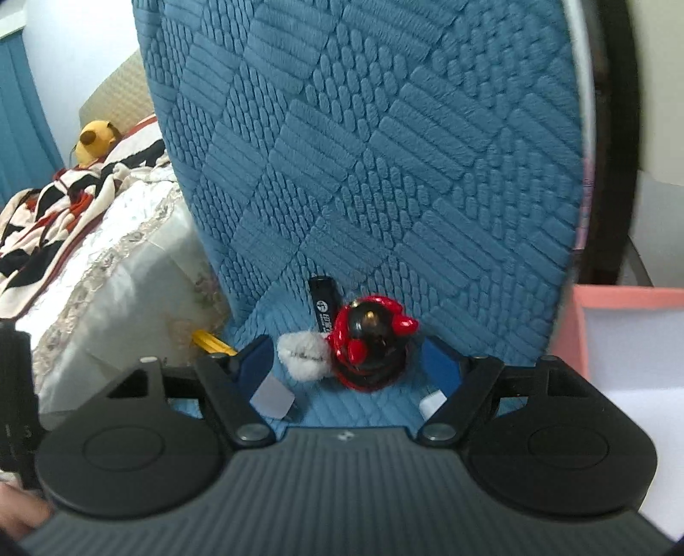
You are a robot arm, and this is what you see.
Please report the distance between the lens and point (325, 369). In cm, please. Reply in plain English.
Maybe 26.2 cm.
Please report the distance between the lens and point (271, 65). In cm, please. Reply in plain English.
Maybe 18.6 cm.
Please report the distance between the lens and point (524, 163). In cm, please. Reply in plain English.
Maybe 15.2 cm.
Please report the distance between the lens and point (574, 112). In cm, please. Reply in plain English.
Maybe 12.0 cm.
